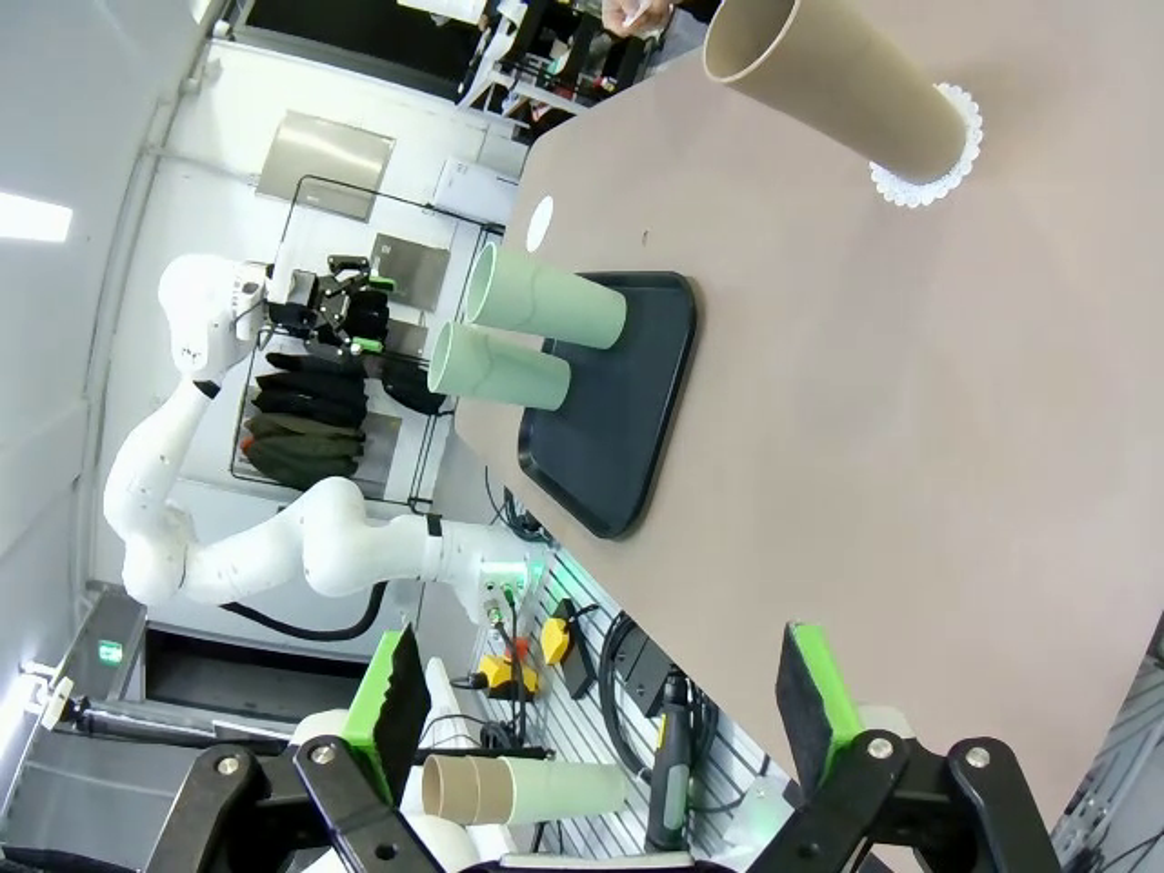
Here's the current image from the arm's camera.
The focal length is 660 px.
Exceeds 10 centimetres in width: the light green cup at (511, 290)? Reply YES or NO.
NO

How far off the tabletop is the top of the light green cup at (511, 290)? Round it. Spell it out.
sixteen centimetres

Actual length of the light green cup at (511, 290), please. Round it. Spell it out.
seventeen centimetres

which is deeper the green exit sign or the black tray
the green exit sign

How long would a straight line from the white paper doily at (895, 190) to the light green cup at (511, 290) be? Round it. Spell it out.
thirty-seven centimetres

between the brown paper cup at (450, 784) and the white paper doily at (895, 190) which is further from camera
the brown paper cup

